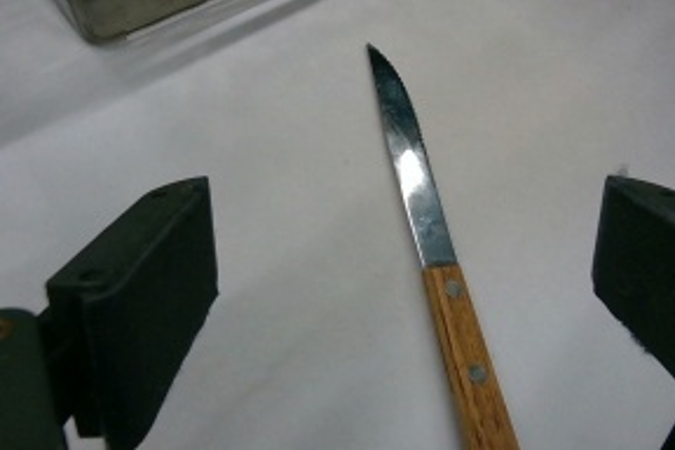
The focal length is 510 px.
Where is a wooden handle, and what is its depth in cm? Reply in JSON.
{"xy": [458, 322], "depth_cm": 16.3}
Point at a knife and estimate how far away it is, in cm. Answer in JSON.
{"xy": [481, 408], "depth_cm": 15.0}
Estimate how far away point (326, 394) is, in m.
0.155
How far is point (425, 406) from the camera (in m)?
0.158
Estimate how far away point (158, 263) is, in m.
0.076
